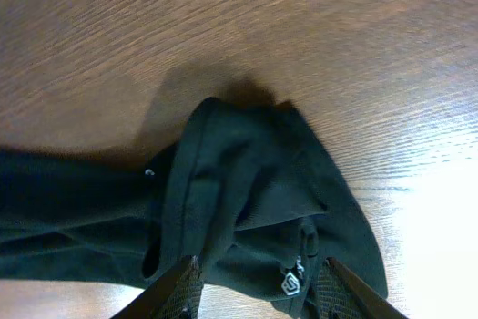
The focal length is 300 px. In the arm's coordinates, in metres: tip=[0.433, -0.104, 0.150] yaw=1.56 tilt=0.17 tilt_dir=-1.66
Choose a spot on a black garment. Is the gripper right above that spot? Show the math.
Black garment: pixel (244, 201)
Going straight down, the gripper lands at: (290, 141)
Error right in the picture ~ -0.028 m
Error up in the picture ~ -0.037 m
Picture right, in the arm's axes = (cos(yaw), sin(yaw)) = (cos(1.56), sin(1.56)) = (0.011, 1.000)
Picture up, in the arm's axes = (-sin(yaw), cos(yaw)) = (-1.000, 0.011)
Move = error right * picture right + error up * picture up = -0.028 * (0.011, 1.000) + (-0.037) * (-1.000, 0.011) = (0.037, -0.028) m
Target = tip + move = (0.433, -0.104) + (0.037, -0.028) = (0.470, -0.132) m
Distance to move = sqrt(0.037**2 + (-0.028)**2) = 0.046 m
Lined up (within 0.02 m)? 0.046 >= 0.02, so no
